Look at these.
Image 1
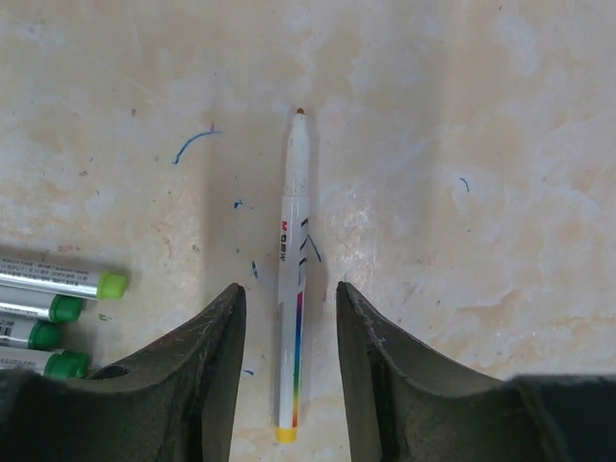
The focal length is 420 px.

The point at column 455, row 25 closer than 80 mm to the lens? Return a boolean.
false

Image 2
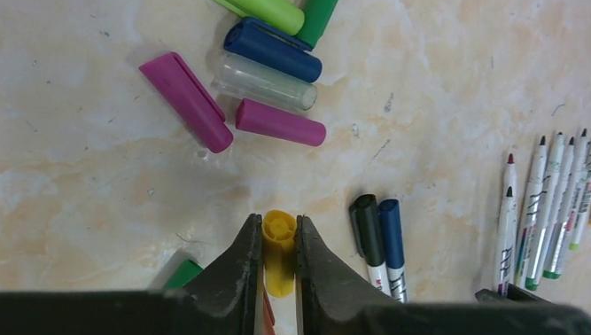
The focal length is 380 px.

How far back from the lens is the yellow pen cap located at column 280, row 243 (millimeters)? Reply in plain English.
The yellow pen cap located at column 280, row 243 sits 127 mm from the camera.

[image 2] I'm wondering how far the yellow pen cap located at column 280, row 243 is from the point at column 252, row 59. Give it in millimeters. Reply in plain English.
The actual distance between the point at column 252, row 59 and the yellow pen cap located at column 280, row 243 is close to 70 mm.

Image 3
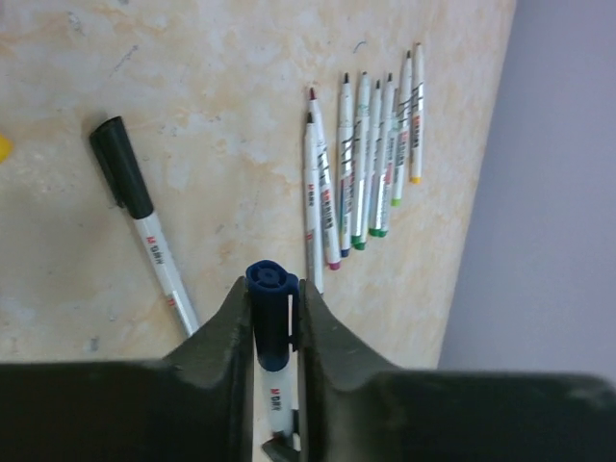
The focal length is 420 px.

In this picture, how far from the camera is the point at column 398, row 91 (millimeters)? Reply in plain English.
The distance from the camera to the point at column 398, row 91 is 368 mm.

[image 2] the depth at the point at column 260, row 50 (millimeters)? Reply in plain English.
The range from the camera to the point at column 260, row 50 is 144 mm.

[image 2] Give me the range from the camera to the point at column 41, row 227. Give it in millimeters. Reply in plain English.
The z-distance from the camera to the point at column 41, row 227 is 125 mm.

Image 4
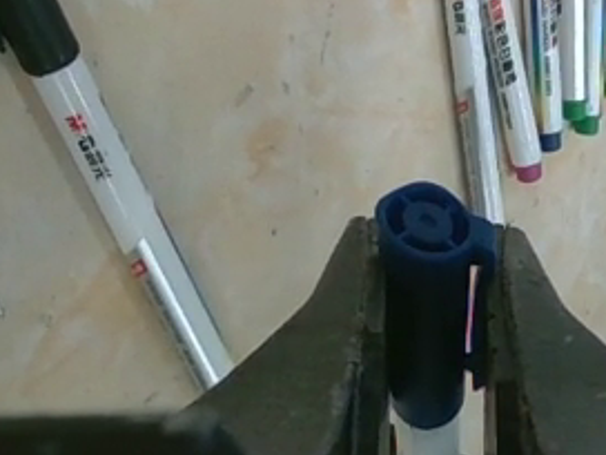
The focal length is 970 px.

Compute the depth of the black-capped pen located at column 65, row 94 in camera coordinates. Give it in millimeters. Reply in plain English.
Measured from the camera, the black-capped pen located at column 65, row 94 is 186 mm away.

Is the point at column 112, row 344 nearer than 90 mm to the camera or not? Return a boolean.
false

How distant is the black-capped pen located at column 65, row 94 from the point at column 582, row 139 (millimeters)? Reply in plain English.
From the point at column 582, row 139 to the black-capped pen located at column 65, row 94 it is 219 mm.

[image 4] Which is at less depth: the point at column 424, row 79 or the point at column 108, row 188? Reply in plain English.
The nearer to the camera, of the point at column 424, row 79 and the point at column 108, row 188, is the point at column 108, row 188.

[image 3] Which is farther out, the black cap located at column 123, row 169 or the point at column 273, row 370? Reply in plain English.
Ranking the black cap located at column 123, row 169 and the point at column 273, row 370 by depth, the farther comes out as the black cap located at column 123, row 169.

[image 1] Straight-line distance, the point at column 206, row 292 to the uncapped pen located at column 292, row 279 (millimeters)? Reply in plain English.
distance from the point at column 206, row 292 to the uncapped pen located at column 292, row 279 is roughly 34 mm

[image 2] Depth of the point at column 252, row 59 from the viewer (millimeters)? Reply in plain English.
Seen from the camera, the point at column 252, row 59 lies at a depth of 147 mm.

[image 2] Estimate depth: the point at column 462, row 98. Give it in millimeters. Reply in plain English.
The range from the camera to the point at column 462, row 98 is 235 mm.

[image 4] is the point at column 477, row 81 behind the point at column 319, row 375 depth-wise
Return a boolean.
true

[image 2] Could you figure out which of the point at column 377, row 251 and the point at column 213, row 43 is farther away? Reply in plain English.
Checking the point at column 377, row 251 against the point at column 213, row 43, the farther from the camera turns out to be the point at column 377, row 251.

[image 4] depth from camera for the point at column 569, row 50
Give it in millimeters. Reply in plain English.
The point at column 569, row 50 has a depth from the camera of 315 mm.

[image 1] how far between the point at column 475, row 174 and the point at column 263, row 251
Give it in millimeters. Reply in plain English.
The Euclidean distance from the point at column 475, row 174 to the point at column 263, row 251 measures 90 mm.

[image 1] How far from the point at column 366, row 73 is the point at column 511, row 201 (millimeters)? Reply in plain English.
distance from the point at column 511, row 201 to the point at column 366, row 73 is roughly 79 mm

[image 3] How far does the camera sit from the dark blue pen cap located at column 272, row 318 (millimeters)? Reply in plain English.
In camera coordinates, the dark blue pen cap located at column 272, row 318 has a depth of 127 mm.

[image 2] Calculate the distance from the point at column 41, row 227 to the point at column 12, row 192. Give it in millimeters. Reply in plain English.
Taking depth into account, the point at column 41, row 227 and the point at column 12, row 192 are 15 mm apart.

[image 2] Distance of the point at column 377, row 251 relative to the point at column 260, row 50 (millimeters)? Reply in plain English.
The point at column 377, row 251 lies at a distance from the point at column 260, row 50 of about 123 mm.

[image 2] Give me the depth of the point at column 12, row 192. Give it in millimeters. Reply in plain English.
The distance from the camera to the point at column 12, row 192 is 119 mm.

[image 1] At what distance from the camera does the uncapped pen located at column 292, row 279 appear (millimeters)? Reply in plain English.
From the lens, the uncapped pen located at column 292, row 279 is about 163 mm away.

